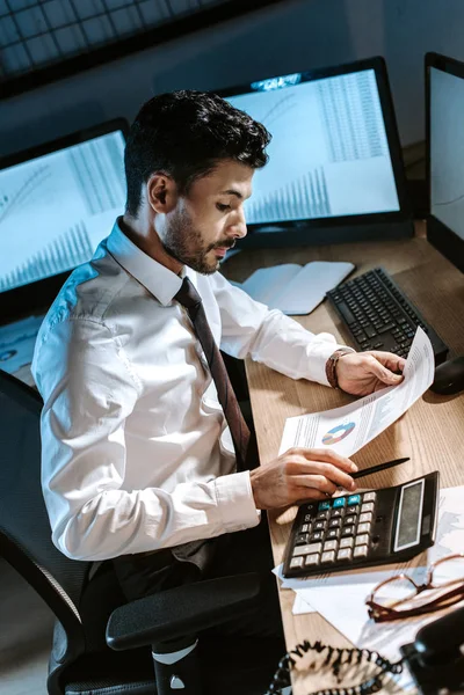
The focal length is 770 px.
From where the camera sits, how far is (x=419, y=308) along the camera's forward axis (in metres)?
1.61

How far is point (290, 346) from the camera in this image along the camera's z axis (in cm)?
157

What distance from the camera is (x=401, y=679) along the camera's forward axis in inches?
32.1

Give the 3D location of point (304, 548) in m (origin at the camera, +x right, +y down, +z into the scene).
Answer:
(0.10, 0.27, 1.03)

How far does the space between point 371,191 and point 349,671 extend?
1322mm

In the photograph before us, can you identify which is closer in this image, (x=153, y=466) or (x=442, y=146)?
(x=153, y=466)

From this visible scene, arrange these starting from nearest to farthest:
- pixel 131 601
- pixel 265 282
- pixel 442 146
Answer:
pixel 131 601, pixel 442 146, pixel 265 282

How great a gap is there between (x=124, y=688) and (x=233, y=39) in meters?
1.72

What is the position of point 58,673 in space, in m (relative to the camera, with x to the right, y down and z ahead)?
(-0.30, 0.56, 1.32)

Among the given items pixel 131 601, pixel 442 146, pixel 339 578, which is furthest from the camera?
pixel 442 146

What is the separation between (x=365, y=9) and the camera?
2146 millimetres

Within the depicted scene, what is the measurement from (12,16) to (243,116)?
1.14m

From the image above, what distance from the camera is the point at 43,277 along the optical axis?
7.18ft

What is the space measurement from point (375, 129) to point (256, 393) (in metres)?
0.73

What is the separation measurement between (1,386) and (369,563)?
0.72m

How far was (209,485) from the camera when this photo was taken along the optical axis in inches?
47.5

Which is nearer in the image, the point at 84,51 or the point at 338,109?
the point at 338,109

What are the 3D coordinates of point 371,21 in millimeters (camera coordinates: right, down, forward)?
(394, -921, 2158)

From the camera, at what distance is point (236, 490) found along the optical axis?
3.91ft

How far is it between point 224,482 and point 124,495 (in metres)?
0.16

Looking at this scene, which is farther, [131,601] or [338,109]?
[338,109]

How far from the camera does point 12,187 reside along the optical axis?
2064 millimetres

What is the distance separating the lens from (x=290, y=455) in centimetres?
118
